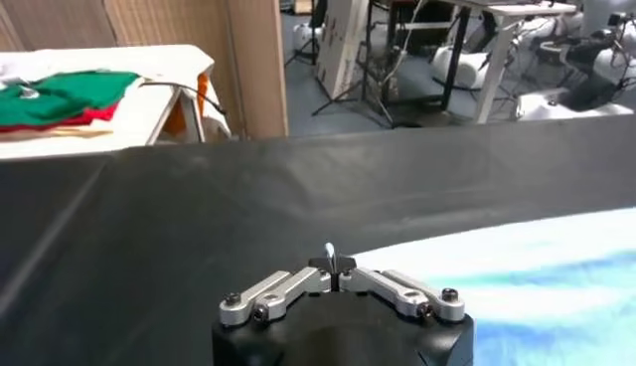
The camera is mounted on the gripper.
Do you think the shirt at (518, 269) or the spot at pixel (483, 346) is closer to the camera?
The spot at pixel (483, 346)
What is the depth value of the spot at pixel (243, 148) (mm)? A rough figure will do.
498 mm
How far back from the lens is the spot at pixel (365, 211) (mm)? A rough figure will do.
369 mm
Estimate the camera's range to the spot at pixel (45, 279). In mm, please. A rough figure will do.
321 mm
From the camera, how far is the spot at pixel (606, 267) (mm)? A rough figure will do.
285 mm
Who is nearer to the camera, the spot at pixel (180, 224) or the spot at pixel (498, 277)?
The spot at pixel (498, 277)
